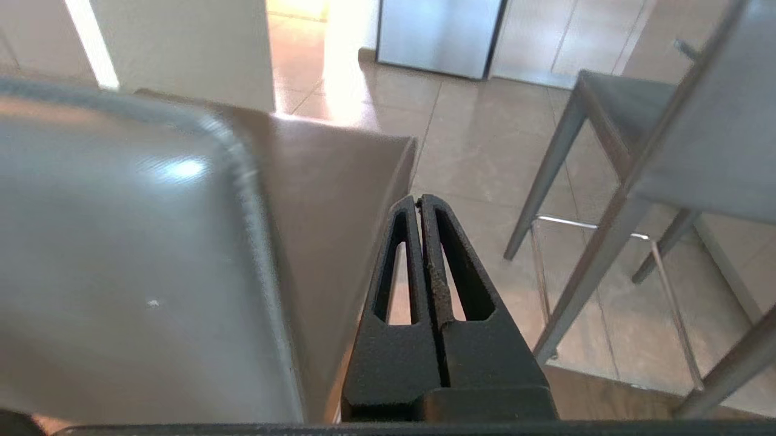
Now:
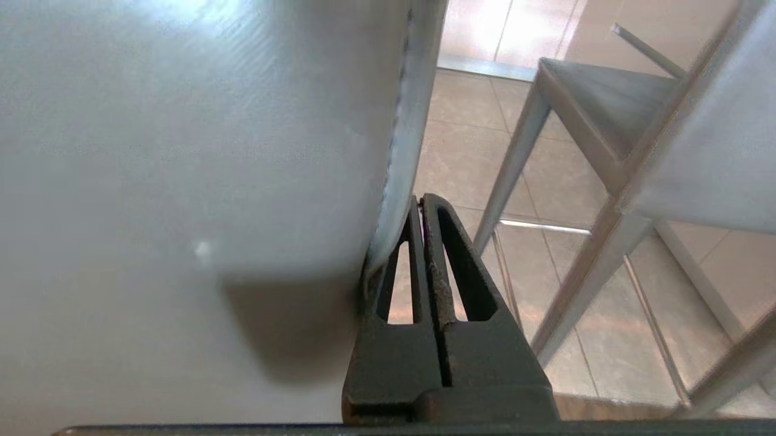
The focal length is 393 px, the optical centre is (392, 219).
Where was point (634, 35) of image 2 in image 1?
[694, 49]
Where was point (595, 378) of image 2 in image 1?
[618, 364]
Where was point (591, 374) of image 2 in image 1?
[614, 361]
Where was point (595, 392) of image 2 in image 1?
[616, 376]
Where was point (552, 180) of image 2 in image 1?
[598, 187]
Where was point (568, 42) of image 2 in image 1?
[629, 54]
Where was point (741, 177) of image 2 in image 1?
[726, 170]
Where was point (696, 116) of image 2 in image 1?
[684, 119]
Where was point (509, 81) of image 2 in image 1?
[565, 91]
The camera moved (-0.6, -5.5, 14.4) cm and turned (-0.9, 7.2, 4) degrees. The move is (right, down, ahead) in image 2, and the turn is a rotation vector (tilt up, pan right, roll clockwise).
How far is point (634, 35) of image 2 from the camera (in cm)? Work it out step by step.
Same point in image 1: (694, 49)
Lens distortion: small
Without the rotation = (694, 49) rotated by (0.9, -7.2, -4) degrees = (612, 38)
Parallax in x = 612 − 634 = -22 px
Pixels from centre = 612 − 392 = 220 px
Depth = (focal length × move right − pixels from centre × move ahead) ÷ parallax = (393 × (-0.6) − 220 × 14.4) ÷ (-22) = (-235.8 − 3168) ÷ (-22) = -3403.8 ÷ (-22) = 154.7 cm
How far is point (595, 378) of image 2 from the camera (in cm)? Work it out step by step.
Same point in image 1: (618, 364)
Lens distortion: small
Without the rotation = (618, 364) rotated by (0.9, -7.2, -4) degrees = (564, 335)
Parallax in y = 335 − 378 = -43 px
Pixels from centre = 335 − 219 = 116 px
Depth = (focal length × move down − pixels from centre × move ahead) ÷ parallax = (393 × (-5.5) − 116 × 14.4) ÷ (-43) = (-2161.5 − 1670.4) ÷ (-43) = -3831.9 ÷ (-43) = 89.1 cm
